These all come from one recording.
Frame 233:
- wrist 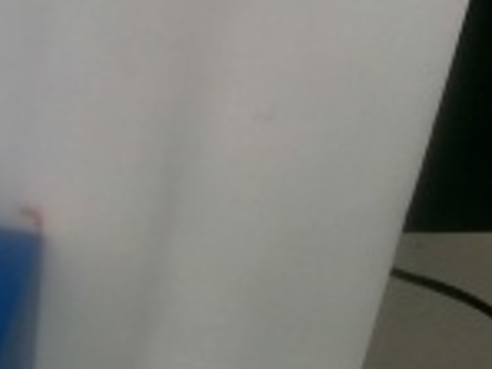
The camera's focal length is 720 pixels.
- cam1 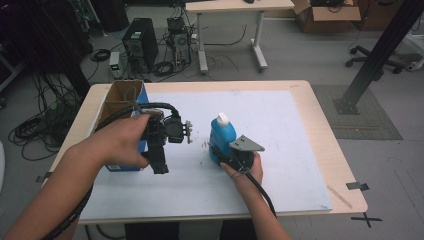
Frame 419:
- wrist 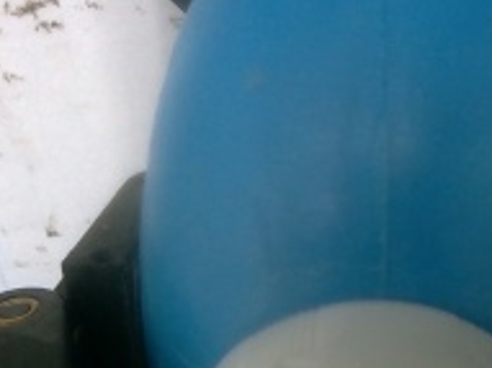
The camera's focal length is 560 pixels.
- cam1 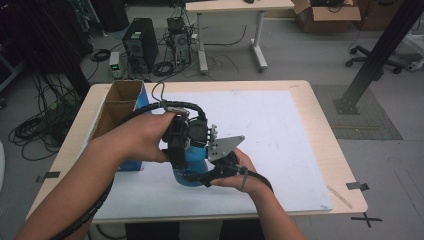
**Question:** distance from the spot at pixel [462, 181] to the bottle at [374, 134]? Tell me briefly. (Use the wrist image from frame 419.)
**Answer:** Best guess: 0.012 metres.

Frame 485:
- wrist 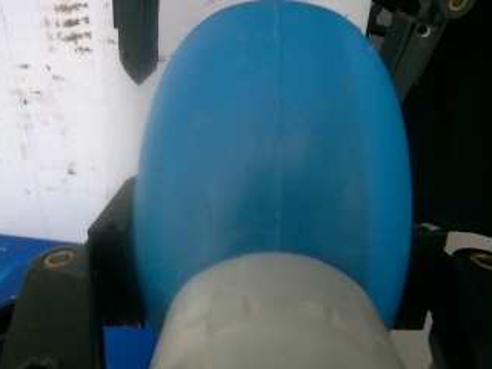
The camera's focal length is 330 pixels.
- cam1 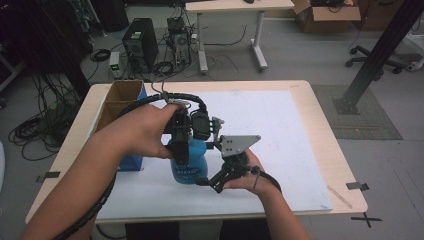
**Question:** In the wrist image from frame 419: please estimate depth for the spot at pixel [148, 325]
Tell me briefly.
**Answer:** Looks like 0.078 metres.

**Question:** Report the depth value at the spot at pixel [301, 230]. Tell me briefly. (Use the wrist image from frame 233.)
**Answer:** About 0.297 metres.

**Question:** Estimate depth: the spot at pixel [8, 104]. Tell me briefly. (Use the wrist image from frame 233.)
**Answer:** Depth: 0.266 metres.

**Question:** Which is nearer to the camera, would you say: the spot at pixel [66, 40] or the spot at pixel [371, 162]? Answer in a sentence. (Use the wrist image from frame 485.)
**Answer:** It's the spot at pixel [371, 162].

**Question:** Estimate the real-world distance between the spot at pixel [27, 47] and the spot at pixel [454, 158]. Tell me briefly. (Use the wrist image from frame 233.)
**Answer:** roughly 0.257 metres

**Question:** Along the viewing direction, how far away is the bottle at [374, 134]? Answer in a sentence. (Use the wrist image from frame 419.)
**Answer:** It's roughly 0.064 metres from the lens.

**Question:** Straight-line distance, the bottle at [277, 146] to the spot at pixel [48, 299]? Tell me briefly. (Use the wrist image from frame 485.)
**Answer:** About 0.052 metres, straight-line.

